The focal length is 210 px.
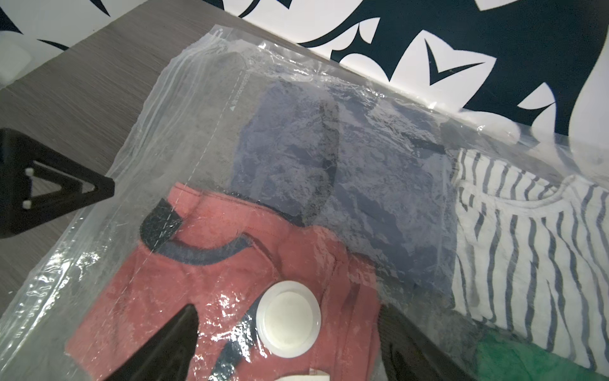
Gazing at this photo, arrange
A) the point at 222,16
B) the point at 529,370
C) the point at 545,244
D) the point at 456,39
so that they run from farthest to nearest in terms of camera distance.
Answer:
1. the point at 222,16
2. the point at 456,39
3. the point at 545,244
4. the point at 529,370

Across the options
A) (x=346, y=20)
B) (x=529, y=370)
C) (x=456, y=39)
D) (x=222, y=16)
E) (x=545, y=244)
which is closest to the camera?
(x=529, y=370)

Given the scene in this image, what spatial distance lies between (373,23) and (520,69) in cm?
20.4

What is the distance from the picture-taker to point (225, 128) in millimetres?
299

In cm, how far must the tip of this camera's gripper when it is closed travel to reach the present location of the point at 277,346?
8.2

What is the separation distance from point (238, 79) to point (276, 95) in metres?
0.07

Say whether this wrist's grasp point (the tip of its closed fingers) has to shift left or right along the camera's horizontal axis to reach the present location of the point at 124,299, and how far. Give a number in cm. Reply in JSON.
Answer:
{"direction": "left", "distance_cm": 16.7}

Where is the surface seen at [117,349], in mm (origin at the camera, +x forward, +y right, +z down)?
(190, -159, 132)

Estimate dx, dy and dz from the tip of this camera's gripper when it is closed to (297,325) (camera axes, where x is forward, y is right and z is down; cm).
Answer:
(6.5, 0.1, 4.3)

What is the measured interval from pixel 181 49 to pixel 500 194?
517 millimetres

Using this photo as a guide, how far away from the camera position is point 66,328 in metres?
0.20

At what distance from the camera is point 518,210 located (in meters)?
0.25

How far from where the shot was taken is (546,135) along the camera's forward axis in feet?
1.02

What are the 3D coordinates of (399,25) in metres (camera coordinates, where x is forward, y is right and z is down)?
(0.313, 0.154, -0.228)

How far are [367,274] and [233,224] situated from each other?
15.2 centimetres

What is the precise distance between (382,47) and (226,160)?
30.1cm

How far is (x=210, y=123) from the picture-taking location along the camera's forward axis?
0.30m

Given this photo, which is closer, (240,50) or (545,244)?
(545,244)

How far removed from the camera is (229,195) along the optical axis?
0.26m

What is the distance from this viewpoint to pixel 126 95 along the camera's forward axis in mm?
326

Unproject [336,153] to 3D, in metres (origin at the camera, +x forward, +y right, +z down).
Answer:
(0.285, 0.055, -0.047)

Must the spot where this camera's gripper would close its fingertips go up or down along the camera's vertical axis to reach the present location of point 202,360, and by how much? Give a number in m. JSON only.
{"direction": "down", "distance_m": 0.083}

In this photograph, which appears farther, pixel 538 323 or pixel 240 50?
pixel 240 50

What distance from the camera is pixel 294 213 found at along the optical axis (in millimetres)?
251

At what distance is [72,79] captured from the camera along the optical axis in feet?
1.11

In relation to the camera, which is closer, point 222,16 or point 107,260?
point 107,260

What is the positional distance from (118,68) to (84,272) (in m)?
0.30
